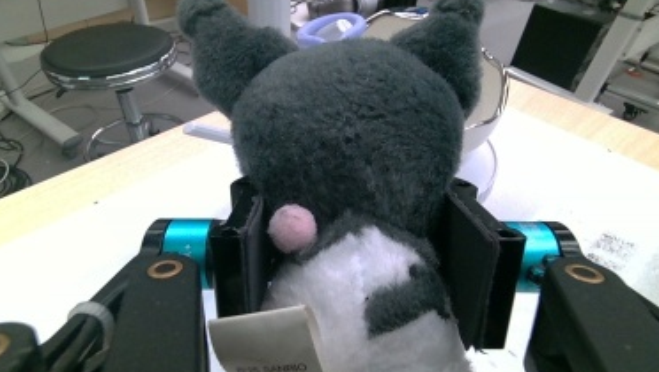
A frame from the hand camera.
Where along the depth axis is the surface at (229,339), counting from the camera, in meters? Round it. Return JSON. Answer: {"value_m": 0.07}
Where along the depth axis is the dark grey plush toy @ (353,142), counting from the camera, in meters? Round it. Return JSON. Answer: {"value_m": 0.08}
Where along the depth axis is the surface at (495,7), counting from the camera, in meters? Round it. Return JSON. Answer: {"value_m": 2.74}
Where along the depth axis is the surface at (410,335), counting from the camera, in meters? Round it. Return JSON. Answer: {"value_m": 0.08}
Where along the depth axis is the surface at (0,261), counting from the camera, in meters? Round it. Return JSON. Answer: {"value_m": 0.24}
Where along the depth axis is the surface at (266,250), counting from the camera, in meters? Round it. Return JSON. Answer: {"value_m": 0.09}
